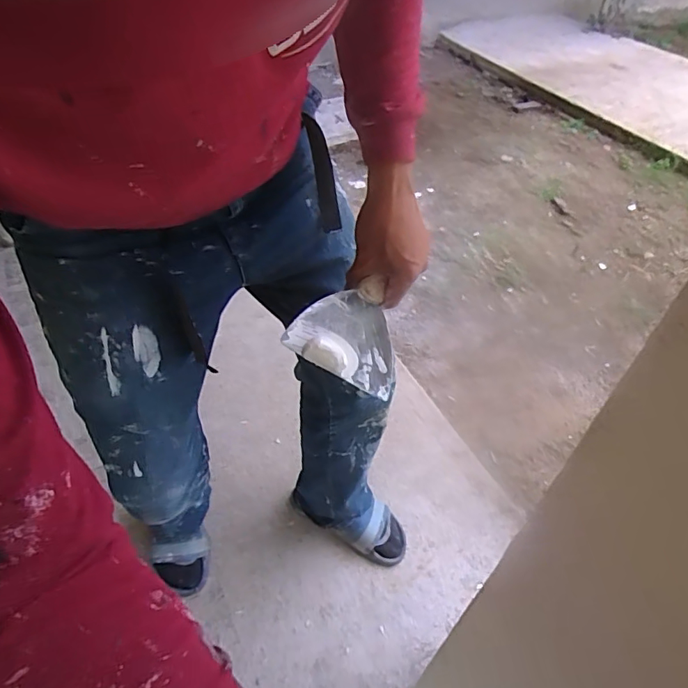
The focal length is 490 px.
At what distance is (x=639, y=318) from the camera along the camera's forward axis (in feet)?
5.72

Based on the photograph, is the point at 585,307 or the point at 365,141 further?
the point at 585,307

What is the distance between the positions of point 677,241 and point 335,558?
1.88 m

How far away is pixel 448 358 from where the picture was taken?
5.363 ft

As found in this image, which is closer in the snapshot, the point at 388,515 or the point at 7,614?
the point at 7,614

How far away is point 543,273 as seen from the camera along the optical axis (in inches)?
76.00

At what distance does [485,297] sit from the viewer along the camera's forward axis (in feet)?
5.96

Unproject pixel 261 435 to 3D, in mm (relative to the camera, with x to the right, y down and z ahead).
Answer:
(-208, 231, 1227)

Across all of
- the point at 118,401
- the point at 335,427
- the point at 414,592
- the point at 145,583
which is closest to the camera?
the point at 145,583

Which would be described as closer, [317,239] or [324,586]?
[317,239]

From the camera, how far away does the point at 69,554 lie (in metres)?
0.23

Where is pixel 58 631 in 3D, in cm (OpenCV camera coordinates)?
(-11.9, 12.0, 20.3)

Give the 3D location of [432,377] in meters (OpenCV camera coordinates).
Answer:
(0.280, 0.105, 1.552)

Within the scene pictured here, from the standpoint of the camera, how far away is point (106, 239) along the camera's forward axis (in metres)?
0.53

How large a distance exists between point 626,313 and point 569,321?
21.0cm

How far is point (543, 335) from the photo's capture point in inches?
67.20

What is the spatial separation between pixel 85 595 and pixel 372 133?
0.44 meters

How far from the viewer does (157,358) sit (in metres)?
0.56

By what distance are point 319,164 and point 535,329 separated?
1337 mm

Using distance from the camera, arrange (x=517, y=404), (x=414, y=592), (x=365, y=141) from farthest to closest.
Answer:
(x=517, y=404) → (x=414, y=592) → (x=365, y=141)

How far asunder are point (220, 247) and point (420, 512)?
0.78m

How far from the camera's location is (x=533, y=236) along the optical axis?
6.865ft

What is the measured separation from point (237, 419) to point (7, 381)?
1063 millimetres
